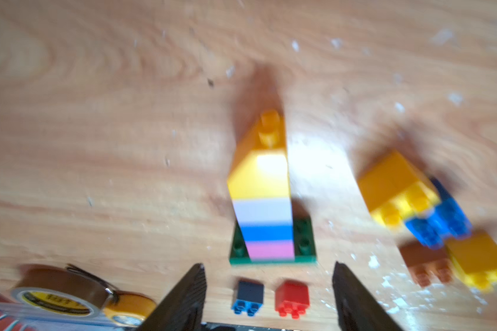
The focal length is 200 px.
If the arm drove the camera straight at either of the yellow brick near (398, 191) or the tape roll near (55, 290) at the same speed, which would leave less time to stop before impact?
the yellow brick
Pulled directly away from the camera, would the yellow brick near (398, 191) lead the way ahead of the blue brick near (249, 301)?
no
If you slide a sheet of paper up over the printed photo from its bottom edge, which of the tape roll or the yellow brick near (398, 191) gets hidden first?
the tape roll
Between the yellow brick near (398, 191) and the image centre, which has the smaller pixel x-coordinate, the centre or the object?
the centre
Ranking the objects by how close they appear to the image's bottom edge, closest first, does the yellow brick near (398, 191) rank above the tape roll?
no
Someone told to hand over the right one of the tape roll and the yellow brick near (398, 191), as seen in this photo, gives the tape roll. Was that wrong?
yes
